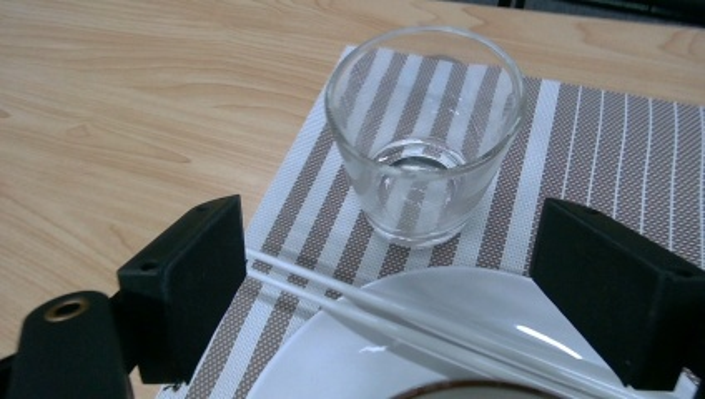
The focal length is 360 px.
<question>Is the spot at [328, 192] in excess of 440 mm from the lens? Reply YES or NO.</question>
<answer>NO.</answer>
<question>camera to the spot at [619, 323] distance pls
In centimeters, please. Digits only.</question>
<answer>7.0</answer>
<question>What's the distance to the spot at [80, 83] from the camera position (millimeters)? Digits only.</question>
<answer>297</answer>
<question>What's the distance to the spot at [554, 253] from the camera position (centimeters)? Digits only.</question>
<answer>8.8</answer>
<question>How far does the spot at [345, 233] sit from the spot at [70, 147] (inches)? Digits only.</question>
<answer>8.7</answer>
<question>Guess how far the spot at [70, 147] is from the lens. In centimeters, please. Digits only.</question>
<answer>26.5</answer>
